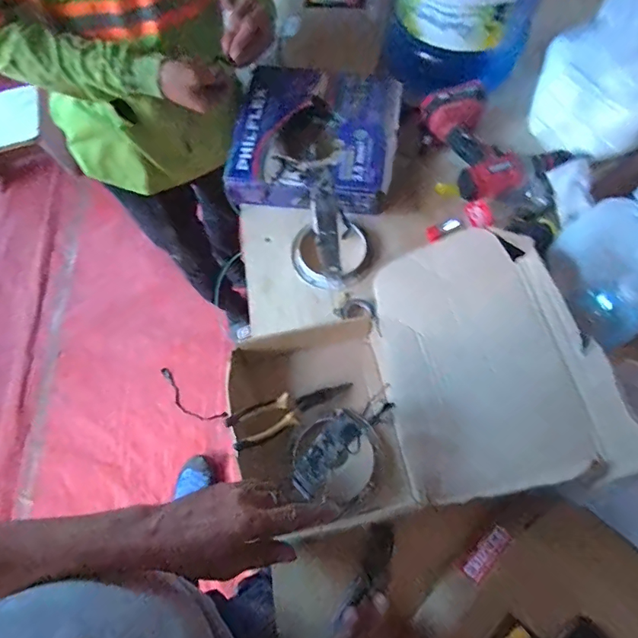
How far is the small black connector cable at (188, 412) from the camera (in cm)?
149.8
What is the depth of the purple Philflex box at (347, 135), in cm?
80.3
